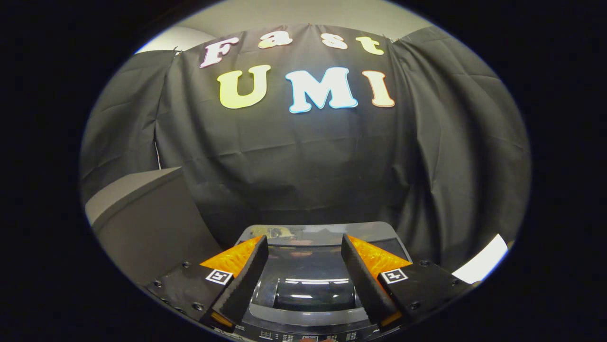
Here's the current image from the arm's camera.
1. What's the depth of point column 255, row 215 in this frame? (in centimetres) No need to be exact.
87 centimeters
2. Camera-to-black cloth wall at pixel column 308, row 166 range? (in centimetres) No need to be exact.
79 centimeters
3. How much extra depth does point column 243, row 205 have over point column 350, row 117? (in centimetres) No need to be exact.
13 centimeters
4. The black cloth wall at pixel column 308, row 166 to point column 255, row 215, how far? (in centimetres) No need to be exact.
46 centimeters
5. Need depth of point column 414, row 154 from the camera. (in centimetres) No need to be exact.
72 centimeters
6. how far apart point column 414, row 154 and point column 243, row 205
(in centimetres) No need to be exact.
104 centimeters
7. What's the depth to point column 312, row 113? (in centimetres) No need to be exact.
72 centimeters
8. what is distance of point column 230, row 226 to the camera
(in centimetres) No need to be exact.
88 centimeters
